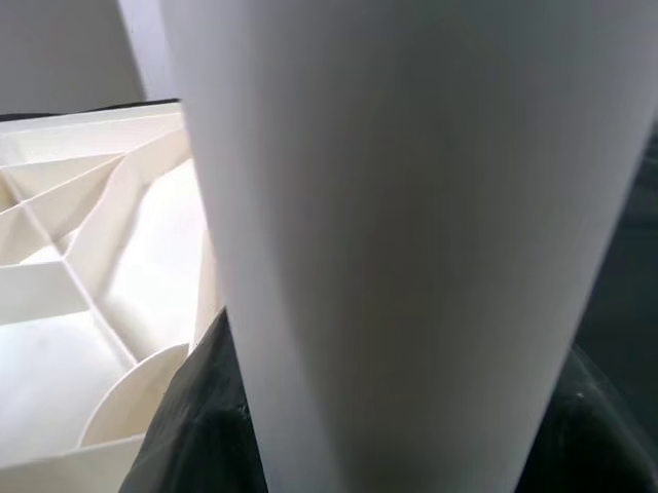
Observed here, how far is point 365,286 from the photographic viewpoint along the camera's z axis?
51mm

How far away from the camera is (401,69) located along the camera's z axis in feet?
0.133

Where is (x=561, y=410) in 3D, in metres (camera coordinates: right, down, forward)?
(0.034, 0.025, 0.061)

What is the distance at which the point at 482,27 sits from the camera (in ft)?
0.128

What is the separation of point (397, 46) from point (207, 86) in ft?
0.076

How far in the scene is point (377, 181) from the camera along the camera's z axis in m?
0.045

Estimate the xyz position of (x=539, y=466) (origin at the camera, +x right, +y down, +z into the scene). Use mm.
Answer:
(32, 34, 63)

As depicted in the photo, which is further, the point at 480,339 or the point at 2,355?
the point at 2,355

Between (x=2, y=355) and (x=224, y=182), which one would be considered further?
(x=2, y=355)

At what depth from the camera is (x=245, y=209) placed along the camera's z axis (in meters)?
0.053

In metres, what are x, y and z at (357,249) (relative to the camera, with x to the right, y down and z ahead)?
(0.003, 0.001, 0.049)

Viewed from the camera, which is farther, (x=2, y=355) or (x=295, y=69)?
(x=2, y=355)

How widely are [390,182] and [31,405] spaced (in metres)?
0.196

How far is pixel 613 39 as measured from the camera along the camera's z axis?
0.041m

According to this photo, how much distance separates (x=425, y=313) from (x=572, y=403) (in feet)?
0.093

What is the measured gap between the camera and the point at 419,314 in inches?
2.05

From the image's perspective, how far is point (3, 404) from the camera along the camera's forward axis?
17.2 cm

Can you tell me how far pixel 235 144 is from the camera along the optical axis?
50 mm

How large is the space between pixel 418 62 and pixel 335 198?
0.054 ft
